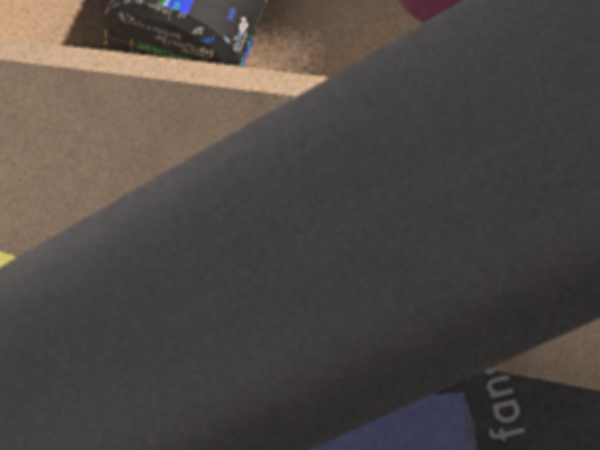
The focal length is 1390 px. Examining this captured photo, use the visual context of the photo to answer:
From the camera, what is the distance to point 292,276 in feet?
0.763

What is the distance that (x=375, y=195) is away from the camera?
0.741 ft

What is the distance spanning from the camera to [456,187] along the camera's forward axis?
0.722 feet

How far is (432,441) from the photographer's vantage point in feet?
2.065

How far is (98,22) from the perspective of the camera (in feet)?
2.730

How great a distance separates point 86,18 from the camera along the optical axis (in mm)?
818

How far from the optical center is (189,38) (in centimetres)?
75.3

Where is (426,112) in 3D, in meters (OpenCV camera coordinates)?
(0.020, -0.018, 0.224)

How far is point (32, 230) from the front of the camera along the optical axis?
27.97 inches

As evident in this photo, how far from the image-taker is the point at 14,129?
2.022 ft
